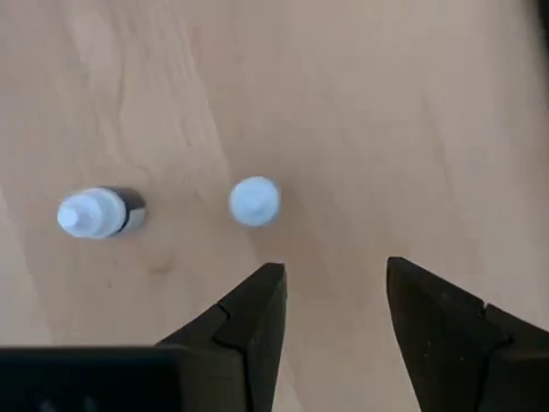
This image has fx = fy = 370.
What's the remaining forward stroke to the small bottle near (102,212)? 0.015 m
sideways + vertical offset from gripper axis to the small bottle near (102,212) 0.076 m left, then 0.013 m up
